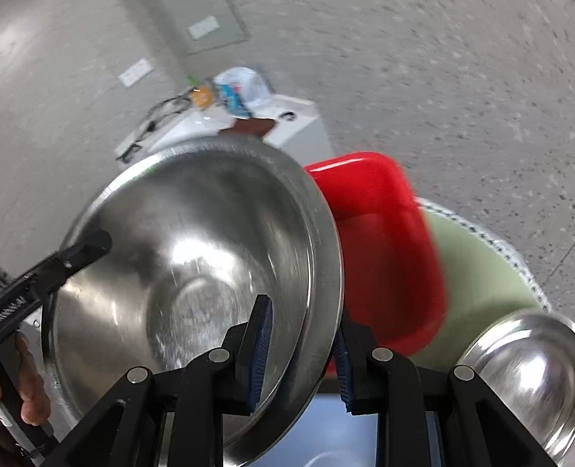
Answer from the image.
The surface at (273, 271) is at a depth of 0.16 meters.
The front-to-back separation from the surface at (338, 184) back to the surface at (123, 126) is 0.93 meters.
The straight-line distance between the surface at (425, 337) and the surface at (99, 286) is 0.23 meters.
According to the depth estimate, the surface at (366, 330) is 0.09 meters from the camera.
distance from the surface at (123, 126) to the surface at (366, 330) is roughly 1.62 meters
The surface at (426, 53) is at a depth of 0.29 meters.
